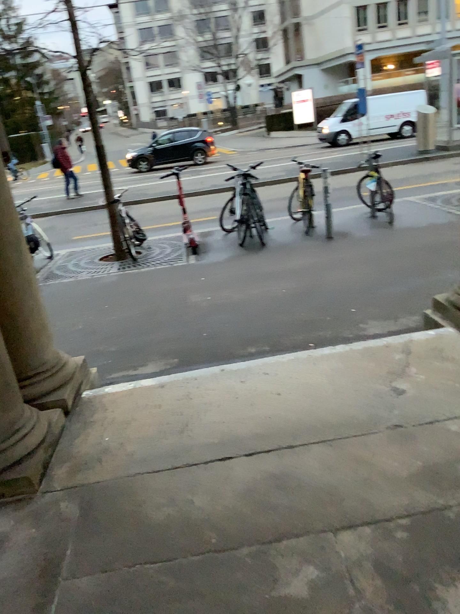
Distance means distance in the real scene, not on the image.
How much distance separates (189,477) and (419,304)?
2.80 m

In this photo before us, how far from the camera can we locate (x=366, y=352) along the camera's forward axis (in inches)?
121

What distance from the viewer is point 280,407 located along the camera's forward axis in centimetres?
262

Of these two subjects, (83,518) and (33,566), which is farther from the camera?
(83,518)

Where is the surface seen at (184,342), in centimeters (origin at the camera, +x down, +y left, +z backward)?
(35, 36, -414)

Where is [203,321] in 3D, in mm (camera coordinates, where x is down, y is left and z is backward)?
(189, 226, -4547)

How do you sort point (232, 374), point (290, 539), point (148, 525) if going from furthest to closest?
point (232, 374)
point (148, 525)
point (290, 539)

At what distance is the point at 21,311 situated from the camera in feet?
9.25

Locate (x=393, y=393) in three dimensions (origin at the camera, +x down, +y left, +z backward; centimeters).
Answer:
(47, -84, -259)

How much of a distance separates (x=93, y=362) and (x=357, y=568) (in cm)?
279

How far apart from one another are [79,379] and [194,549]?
1606 mm

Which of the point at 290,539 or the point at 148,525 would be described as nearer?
the point at 290,539

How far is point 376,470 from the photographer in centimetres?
207

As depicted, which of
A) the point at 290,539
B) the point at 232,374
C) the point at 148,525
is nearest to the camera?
the point at 290,539

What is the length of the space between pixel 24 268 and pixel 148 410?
104cm

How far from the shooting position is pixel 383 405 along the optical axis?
250 cm

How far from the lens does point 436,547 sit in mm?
1684

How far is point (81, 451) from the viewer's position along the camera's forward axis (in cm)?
251

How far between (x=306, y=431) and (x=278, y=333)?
1.73m

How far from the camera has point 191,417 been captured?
2.67 metres

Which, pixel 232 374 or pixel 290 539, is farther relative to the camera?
pixel 232 374

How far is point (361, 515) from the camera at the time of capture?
1850 mm

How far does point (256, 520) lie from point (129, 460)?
75 cm
